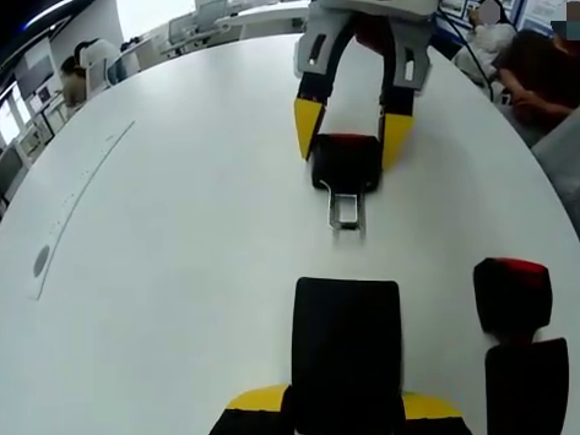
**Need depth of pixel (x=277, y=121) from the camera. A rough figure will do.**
0.26 meters

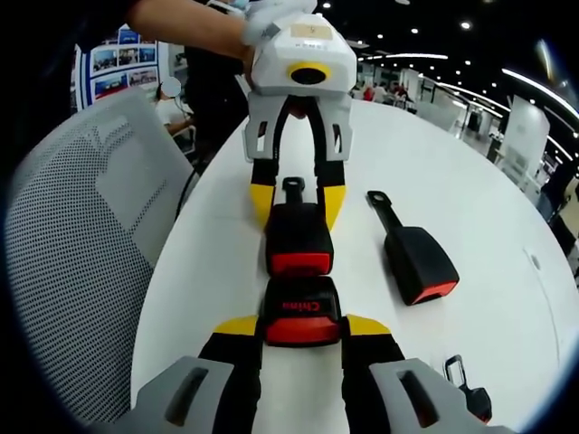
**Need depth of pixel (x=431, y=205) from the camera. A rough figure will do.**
0.23 meters

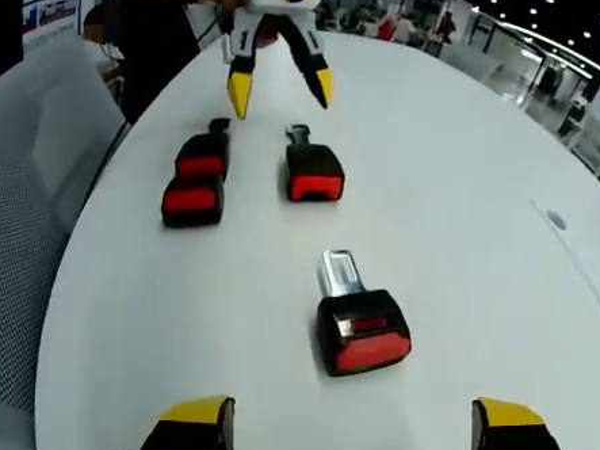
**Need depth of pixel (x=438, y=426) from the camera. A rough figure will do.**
0.13 meters

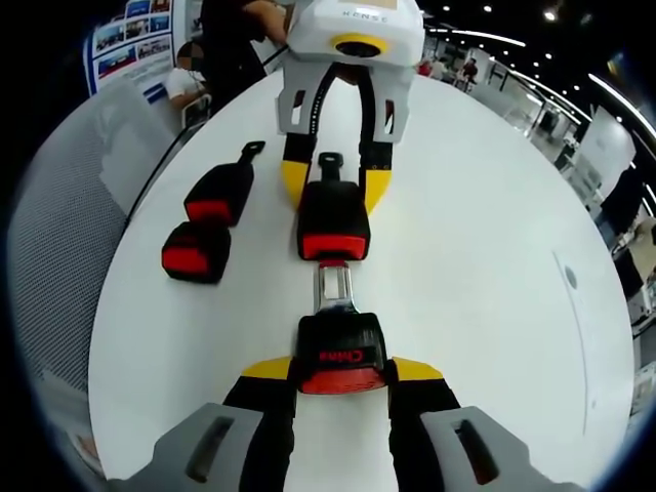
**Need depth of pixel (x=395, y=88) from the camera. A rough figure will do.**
0.12 meters

